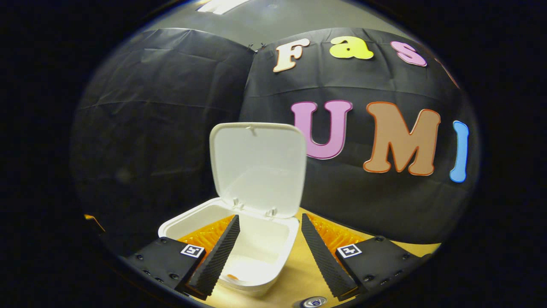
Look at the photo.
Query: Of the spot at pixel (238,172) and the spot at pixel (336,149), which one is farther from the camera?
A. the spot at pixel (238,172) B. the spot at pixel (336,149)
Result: B
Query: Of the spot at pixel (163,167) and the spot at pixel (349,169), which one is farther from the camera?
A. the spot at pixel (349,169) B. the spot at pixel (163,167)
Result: B
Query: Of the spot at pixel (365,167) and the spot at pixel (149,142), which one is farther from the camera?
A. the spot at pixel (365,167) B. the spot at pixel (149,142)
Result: B
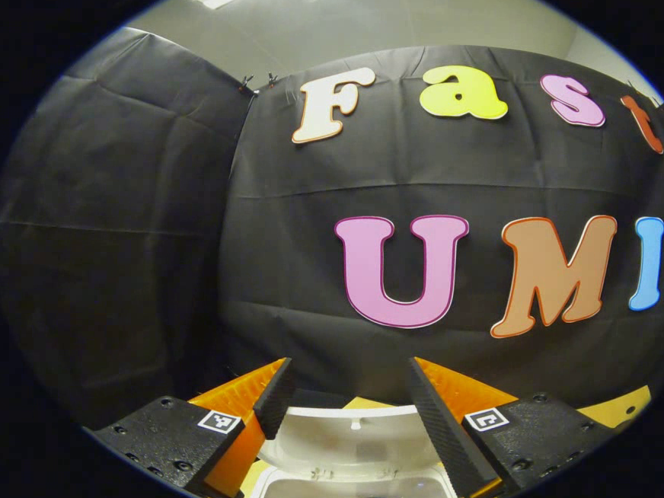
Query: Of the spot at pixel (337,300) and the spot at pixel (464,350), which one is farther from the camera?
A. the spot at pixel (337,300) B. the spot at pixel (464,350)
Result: A
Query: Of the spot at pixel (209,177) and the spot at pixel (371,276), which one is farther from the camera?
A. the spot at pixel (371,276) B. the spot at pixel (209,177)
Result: B
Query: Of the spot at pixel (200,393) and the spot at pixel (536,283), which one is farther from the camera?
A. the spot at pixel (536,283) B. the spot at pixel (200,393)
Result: B
